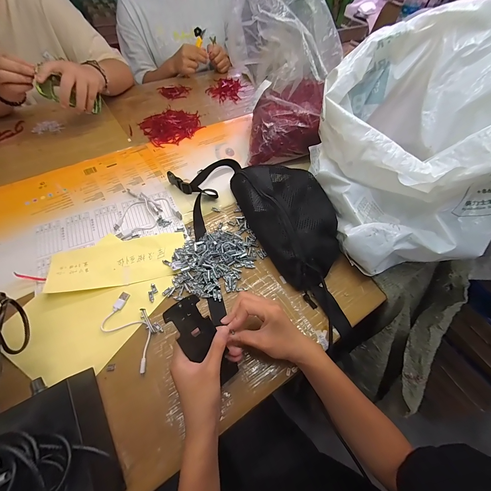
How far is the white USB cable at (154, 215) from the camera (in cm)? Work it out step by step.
Edges: (113, 227), (183, 227)
Real span: about 14.0 cm
Apparent span = 183 - 113 = 70 px
Focal length: about 240 px
Depth = focal length * real span / apparent span = 240 * 14.0 / 70 = 48.0 cm
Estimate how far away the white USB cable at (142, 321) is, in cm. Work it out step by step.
Edges: (102, 321), (145, 369)
Real span: about 9.5 cm
Apparent span = sqrt((145 - 102)^2 + (369 - 321)^2) = 64 px
Depth = focal length * real span / apparent span = 240 * 9.5 / 64 = 35.6 cm
